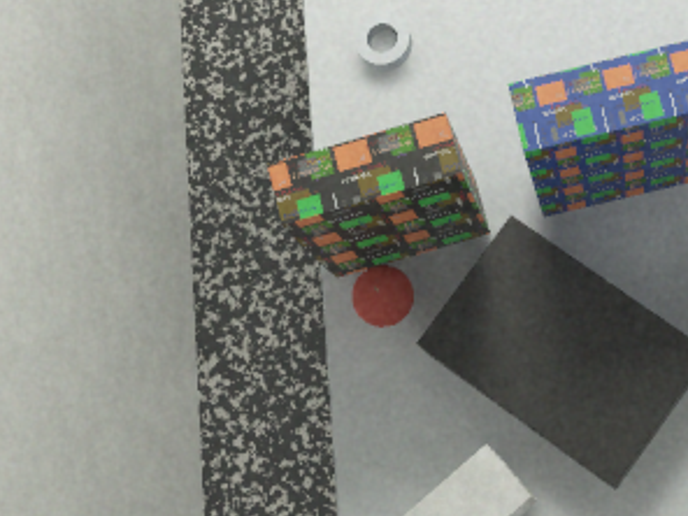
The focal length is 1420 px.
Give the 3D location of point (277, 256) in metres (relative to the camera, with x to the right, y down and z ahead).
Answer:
(-0.099, -0.002, 2.168)

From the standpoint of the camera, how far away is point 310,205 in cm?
122.5

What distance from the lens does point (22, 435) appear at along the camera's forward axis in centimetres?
153.6

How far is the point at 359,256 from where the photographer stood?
1374 millimetres

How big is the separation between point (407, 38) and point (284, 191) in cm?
29.7

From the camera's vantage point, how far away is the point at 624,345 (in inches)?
51.24

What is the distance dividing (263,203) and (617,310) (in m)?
0.968

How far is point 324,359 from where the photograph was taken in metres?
2.117

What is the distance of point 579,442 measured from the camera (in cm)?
129.0

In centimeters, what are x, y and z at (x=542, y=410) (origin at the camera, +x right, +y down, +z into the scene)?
(18.3, 14.1, 130.4)

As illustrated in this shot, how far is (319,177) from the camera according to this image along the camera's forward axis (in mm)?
1228

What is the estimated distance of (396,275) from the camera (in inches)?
53.87

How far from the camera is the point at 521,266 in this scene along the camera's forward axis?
1.339 metres

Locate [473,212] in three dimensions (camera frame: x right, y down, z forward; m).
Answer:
(0.120, -0.042, 1.321)

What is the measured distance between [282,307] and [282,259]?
0.246 ft
